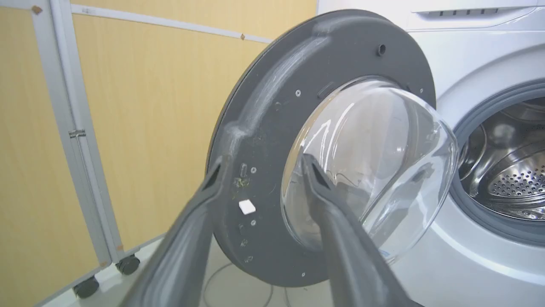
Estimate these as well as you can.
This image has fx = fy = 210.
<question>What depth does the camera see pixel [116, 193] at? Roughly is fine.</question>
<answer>0.61 meters.</answer>
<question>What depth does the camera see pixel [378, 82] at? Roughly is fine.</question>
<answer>0.29 meters.</answer>
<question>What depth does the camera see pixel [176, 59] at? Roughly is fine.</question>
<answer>0.65 meters.</answer>
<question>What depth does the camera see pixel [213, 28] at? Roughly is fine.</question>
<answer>0.71 meters.</answer>
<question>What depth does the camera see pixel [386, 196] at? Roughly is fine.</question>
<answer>0.30 meters.</answer>
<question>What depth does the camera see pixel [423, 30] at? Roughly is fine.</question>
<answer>0.44 meters.</answer>
